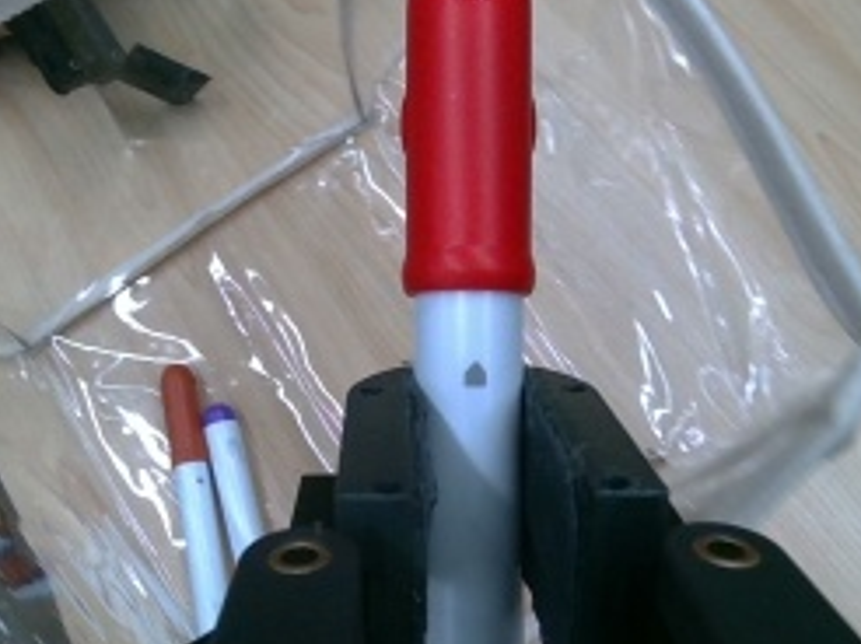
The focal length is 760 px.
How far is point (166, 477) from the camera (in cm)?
34.0
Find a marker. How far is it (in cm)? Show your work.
Location: (467, 166)
Opposite edges: (418, 374), (523, 374)
Size in pixels = 523 − 418 = 105 px
True size ≈ 1.4 cm
Depth = focal length × true size / size in pixels = 760 × 1.4 / 105 = 10.1 cm
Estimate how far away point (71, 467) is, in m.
0.343
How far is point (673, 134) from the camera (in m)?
0.371
